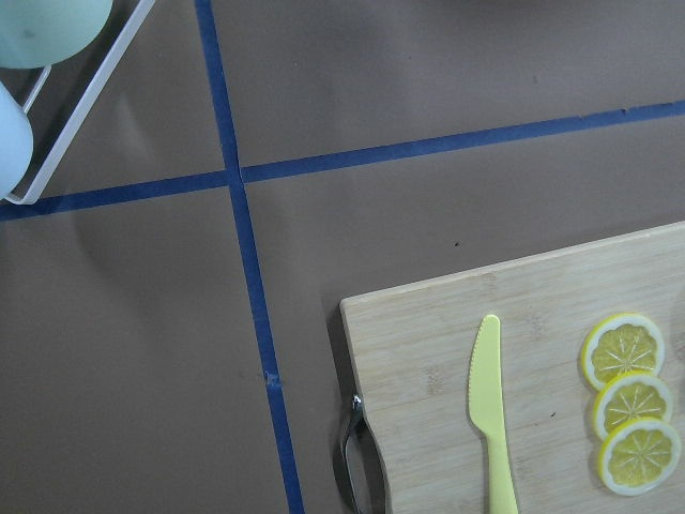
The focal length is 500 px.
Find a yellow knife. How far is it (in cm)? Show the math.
Position in the image: (486, 406)
Edge pixels: (470, 417), (503, 414)
Apparent size = √((503 - 470)² + (417 - 414)²) = 33 px
True size ≈ 2.2 cm
Distance = focal length × true size / apparent size = 500 × 2.2 / 33 = 33.3 cm
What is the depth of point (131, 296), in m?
0.314
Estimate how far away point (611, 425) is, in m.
0.339
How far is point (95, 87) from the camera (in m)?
0.299
